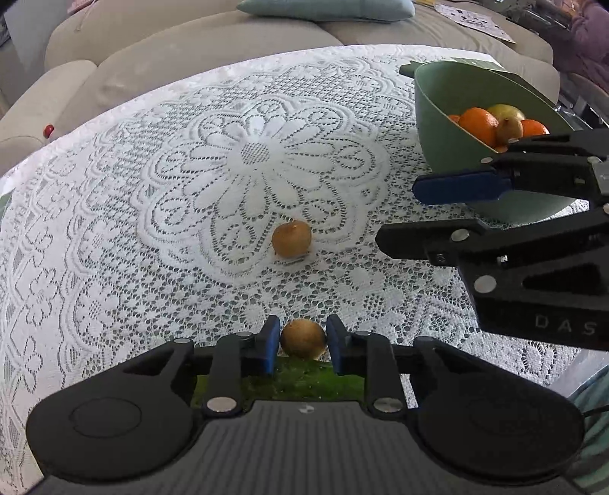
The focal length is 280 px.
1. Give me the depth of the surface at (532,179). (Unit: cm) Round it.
10 cm
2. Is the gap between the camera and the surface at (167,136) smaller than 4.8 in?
nope
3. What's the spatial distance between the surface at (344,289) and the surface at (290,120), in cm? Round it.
21 cm
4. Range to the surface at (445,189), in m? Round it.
0.13 m
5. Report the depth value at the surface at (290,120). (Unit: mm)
294 mm
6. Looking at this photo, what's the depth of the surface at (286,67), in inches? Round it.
15 in
